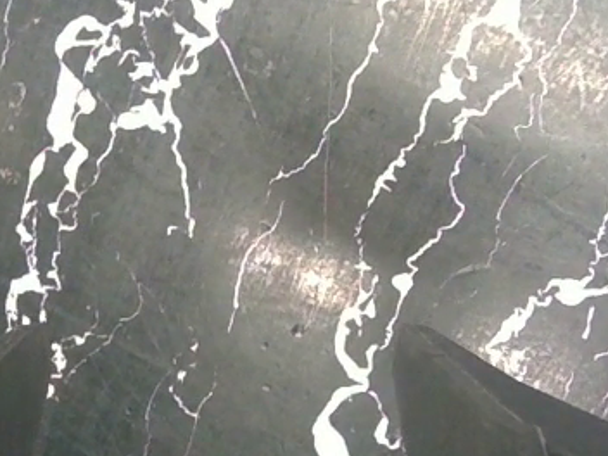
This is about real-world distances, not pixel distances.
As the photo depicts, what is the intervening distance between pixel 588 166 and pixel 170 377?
0.170 m

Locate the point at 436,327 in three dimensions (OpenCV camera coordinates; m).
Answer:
(0.046, 0.036, 0.274)

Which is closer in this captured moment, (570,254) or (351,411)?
(570,254)

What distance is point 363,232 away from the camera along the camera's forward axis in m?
0.272

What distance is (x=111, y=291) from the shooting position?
29.0cm

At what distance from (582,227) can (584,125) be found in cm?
3.4

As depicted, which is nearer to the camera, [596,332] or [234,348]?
[596,332]

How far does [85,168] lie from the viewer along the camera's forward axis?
283mm

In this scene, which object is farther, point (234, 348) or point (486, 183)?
point (234, 348)

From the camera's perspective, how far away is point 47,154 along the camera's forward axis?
0.933ft

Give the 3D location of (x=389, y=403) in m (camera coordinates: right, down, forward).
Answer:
(0.031, 0.065, 0.281)

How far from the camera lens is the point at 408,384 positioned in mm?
138

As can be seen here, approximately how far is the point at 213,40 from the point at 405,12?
0.221 ft

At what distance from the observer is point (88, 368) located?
0.297 m

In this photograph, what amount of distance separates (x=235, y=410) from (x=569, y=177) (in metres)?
0.148

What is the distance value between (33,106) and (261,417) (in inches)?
5.89

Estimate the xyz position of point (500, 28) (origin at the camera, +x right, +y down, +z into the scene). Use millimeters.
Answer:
(64, -65, 255)

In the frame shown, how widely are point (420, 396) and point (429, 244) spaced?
14.4 cm

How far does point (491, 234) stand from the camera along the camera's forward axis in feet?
0.872

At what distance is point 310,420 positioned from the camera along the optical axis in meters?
0.287

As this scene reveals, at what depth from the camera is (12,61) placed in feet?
0.919
